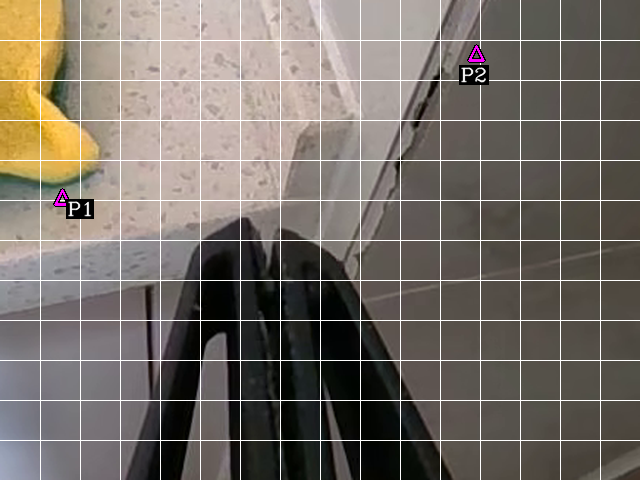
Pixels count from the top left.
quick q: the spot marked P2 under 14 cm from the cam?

No

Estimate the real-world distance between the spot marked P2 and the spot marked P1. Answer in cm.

11.8 cm

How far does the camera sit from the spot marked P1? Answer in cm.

26.1 cm

